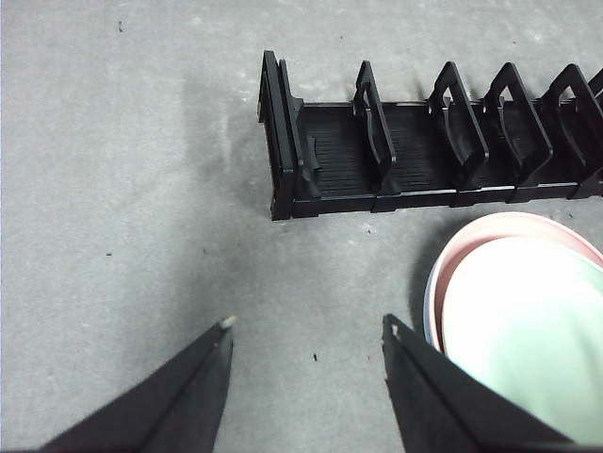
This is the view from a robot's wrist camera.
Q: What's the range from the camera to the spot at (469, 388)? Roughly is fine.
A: 8cm.
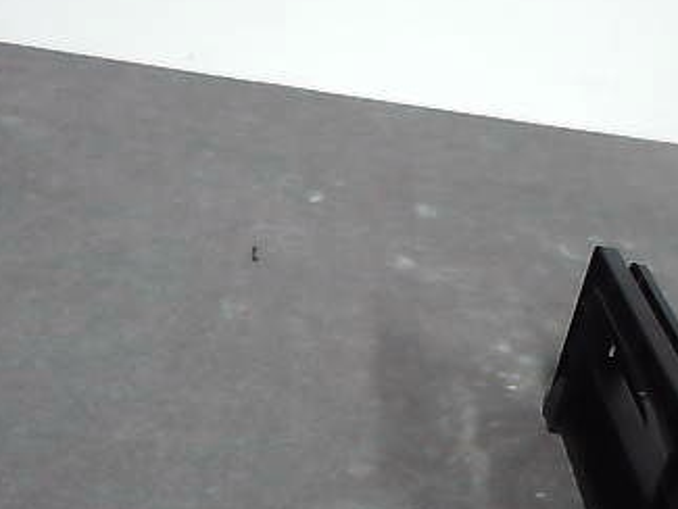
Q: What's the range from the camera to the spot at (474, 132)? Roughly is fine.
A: 70cm.
